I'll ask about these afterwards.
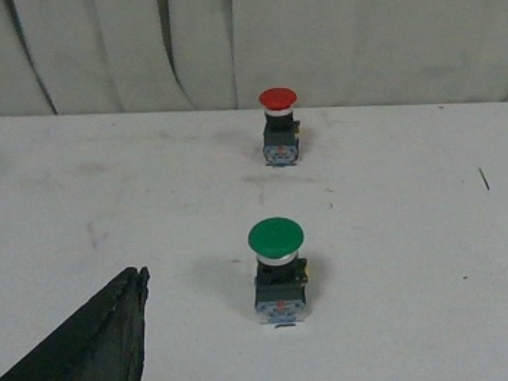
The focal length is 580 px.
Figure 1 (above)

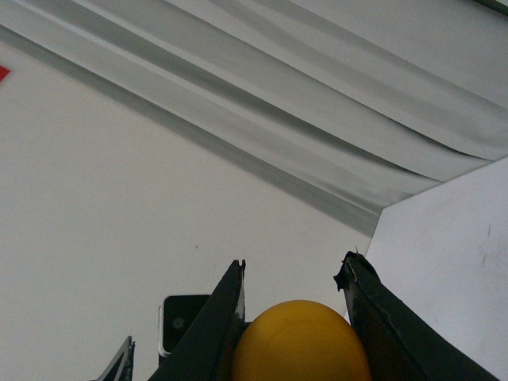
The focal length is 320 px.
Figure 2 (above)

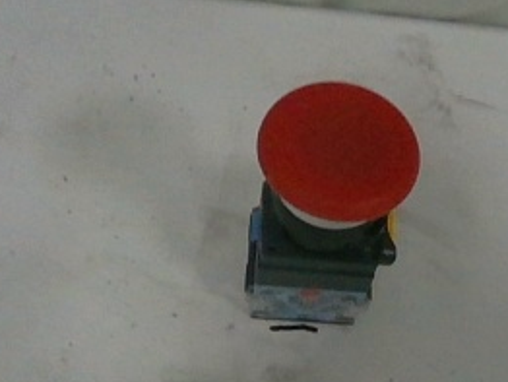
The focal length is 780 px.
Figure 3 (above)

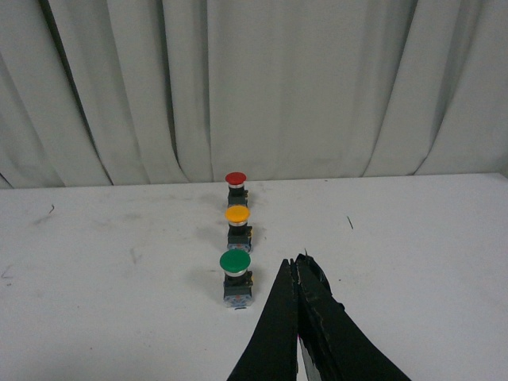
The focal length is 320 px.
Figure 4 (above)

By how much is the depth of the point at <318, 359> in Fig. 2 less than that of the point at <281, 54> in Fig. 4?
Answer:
46.2 centimeters
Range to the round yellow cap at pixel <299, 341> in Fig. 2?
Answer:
7.6 centimeters
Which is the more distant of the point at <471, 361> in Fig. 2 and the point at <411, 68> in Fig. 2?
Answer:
the point at <411, 68> in Fig. 2
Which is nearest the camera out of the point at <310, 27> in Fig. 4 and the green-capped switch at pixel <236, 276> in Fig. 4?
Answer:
the green-capped switch at pixel <236, 276> in Fig. 4
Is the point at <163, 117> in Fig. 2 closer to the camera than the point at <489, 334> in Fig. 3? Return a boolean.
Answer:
false
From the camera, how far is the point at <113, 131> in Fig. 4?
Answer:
61.6 centimeters
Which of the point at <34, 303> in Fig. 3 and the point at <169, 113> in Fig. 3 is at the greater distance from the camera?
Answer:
the point at <169, 113> in Fig. 3
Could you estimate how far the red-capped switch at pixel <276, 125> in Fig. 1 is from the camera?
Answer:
57.6 centimeters
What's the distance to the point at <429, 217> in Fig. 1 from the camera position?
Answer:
51.6 centimeters
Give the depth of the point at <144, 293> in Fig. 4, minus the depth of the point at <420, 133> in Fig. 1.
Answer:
-18.6 centimeters
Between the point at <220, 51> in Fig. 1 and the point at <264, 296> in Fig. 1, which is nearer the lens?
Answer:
the point at <264, 296> in Fig. 1
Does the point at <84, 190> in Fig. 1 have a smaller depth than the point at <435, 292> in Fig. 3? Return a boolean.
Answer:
false
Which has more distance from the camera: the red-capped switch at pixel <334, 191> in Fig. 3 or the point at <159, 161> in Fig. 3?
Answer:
the point at <159, 161> in Fig. 3
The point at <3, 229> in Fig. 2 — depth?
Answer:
73.3 centimeters
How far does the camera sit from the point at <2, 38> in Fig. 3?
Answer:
28.5 centimeters
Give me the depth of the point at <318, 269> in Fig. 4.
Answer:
11.5 centimeters
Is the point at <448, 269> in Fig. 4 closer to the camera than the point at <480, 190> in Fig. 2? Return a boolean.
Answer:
true
